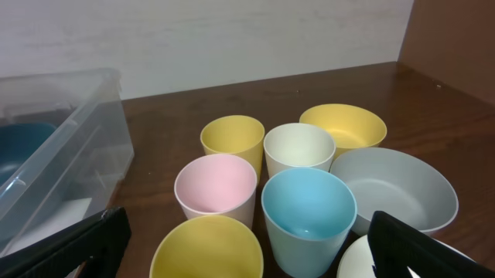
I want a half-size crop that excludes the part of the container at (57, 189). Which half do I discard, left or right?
left
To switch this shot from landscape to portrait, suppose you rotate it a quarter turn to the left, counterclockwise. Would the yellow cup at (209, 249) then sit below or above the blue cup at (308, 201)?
below
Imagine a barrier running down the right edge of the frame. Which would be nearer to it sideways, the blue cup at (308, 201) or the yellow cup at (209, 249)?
the blue cup
